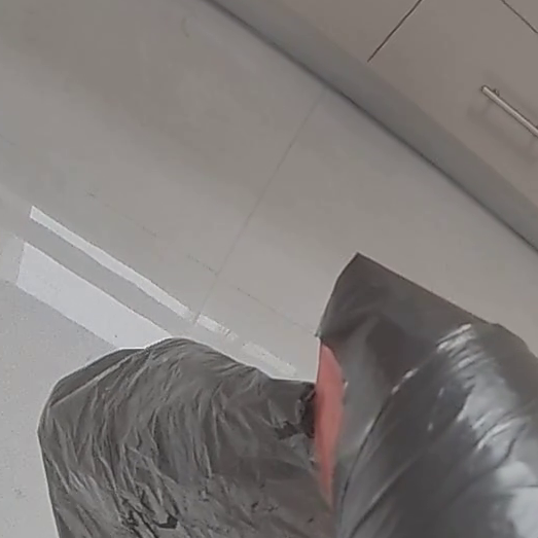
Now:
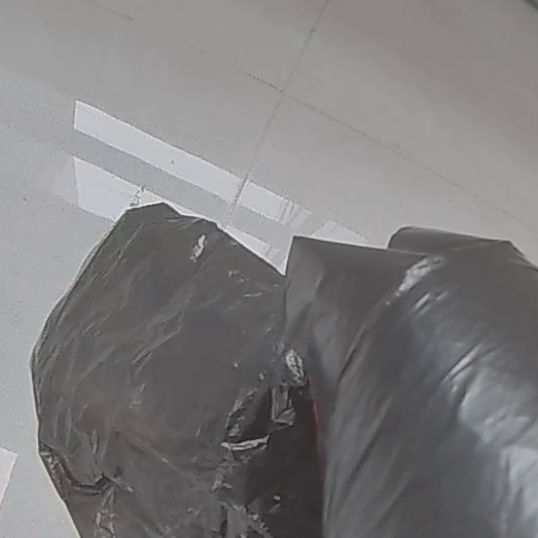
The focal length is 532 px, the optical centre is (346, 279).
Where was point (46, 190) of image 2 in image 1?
[6, 352]
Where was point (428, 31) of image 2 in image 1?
[355, 215]
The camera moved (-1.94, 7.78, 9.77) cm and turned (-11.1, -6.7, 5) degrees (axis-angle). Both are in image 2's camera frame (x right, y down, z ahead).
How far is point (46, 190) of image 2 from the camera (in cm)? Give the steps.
In image 1: (6, 352)
Lens distortion: too large to triangulate
Depth ~ 40.5 cm
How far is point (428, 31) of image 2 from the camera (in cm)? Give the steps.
In image 1: (355, 215)
Lens distortion: too large to triangulate
Depth ~ 67.3 cm
